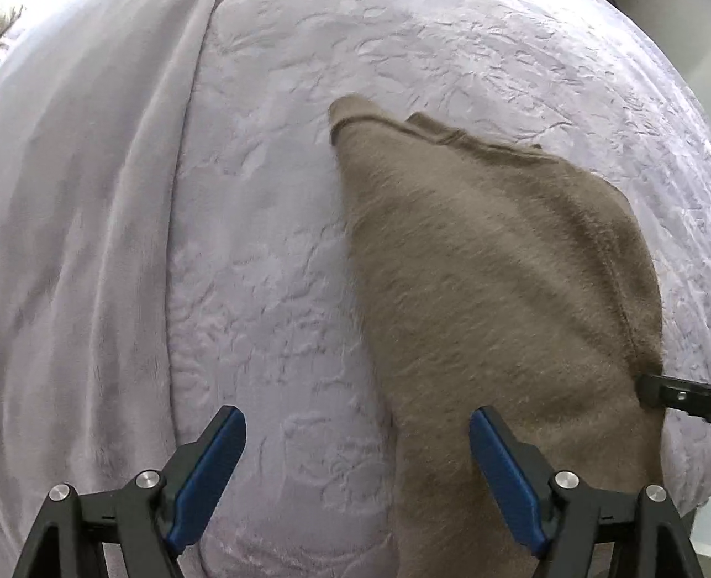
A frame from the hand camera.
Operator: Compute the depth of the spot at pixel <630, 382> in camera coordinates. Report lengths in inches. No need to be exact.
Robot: It's 5 in away.
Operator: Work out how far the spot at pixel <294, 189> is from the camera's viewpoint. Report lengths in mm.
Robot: The spot at pixel <294, 189> sits about 209 mm away.
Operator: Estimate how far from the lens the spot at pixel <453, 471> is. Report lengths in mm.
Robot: The spot at pixel <453, 471> sits about 112 mm away.
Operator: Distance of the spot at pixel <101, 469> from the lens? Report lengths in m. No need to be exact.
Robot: Estimated at 0.13 m.
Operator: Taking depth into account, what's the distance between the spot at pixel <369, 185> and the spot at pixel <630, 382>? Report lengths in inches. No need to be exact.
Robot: approx 6 in
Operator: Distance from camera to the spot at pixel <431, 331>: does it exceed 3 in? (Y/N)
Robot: Y
